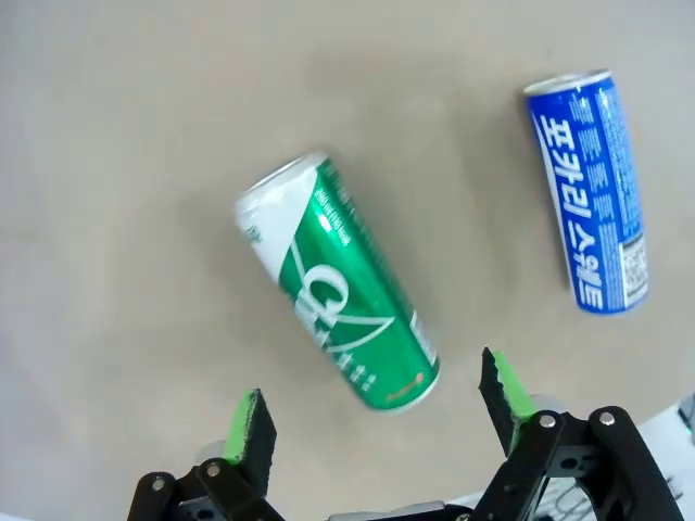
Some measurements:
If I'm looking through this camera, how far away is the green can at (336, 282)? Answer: ~17.3 centimeters
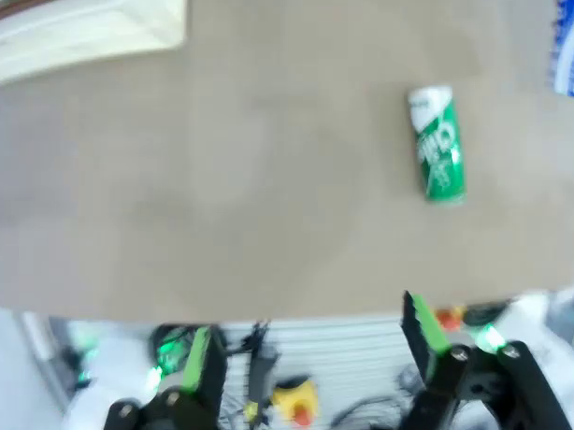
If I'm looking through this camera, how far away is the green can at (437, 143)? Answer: ~33.8 centimeters
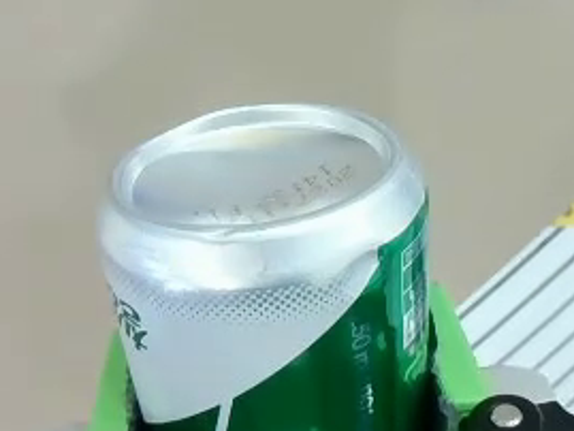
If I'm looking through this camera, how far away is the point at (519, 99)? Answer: ~38.5 centimeters
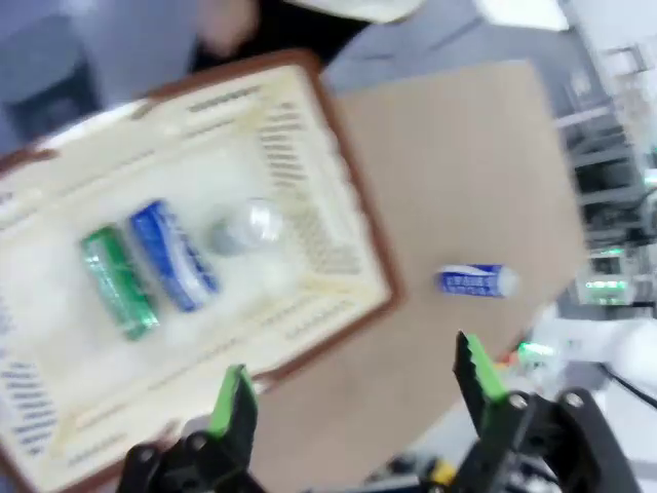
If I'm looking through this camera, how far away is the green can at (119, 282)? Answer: ~35.6 centimeters
